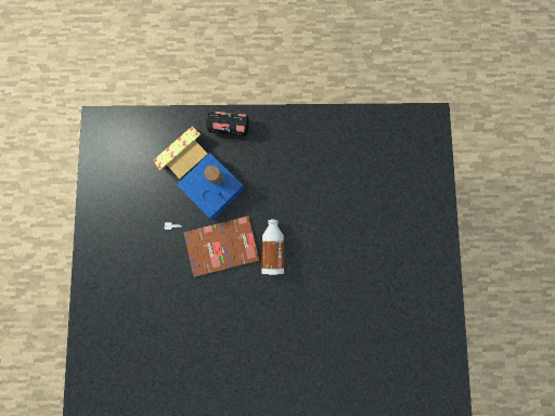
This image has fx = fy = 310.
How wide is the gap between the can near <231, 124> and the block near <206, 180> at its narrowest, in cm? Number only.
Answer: 7.2
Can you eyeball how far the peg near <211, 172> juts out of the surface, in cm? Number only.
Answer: 6.3
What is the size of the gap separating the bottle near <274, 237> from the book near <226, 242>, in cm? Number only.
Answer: 1.5
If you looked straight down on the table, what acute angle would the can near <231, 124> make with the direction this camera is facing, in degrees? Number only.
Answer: 83
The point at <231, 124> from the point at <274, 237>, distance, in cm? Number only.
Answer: 36.9
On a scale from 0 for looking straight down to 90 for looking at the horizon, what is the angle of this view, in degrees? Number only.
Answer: 6
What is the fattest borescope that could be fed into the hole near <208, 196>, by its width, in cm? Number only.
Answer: 3.4
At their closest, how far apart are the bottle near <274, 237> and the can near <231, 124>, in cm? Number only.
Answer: 27.5
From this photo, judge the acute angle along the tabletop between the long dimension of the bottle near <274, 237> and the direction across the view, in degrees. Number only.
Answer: 90
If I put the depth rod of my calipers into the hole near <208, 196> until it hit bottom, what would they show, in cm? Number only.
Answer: 0.4
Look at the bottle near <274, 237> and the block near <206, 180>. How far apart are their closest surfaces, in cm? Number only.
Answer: 12.6
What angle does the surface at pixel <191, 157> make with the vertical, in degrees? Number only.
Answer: 89
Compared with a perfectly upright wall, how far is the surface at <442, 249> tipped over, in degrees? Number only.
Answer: 90
